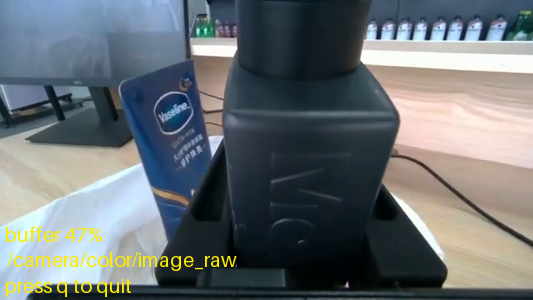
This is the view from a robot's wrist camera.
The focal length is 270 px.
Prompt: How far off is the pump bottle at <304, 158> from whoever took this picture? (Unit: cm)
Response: Somewhere near 5.7cm.

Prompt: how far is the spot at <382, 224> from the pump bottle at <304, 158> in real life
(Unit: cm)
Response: 3.9cm or so.

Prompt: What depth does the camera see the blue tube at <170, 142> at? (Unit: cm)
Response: Around 18.6cm.

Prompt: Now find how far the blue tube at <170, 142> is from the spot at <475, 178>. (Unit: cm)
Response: Just about 38.6cm.

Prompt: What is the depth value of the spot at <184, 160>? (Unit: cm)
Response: Roughly 19.9cm.

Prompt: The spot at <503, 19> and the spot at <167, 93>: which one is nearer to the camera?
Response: The spot at <167, 93> is nearer the lens.

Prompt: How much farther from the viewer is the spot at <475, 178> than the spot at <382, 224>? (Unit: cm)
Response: Something like 27.6cm.

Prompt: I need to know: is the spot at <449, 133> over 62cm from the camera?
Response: nope

